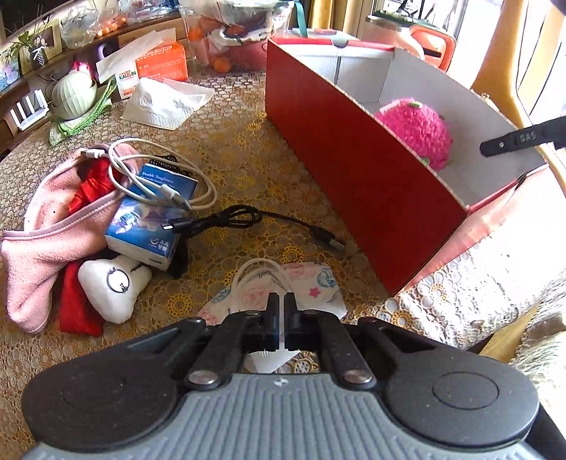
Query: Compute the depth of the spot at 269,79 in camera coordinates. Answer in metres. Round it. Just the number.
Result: 0.28
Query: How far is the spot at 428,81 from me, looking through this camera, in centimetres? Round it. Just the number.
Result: 28
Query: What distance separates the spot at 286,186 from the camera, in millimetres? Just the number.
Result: 258
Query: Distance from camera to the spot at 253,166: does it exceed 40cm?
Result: No
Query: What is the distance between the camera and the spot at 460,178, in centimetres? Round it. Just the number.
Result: 29
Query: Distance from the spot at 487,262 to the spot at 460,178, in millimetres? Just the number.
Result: 126
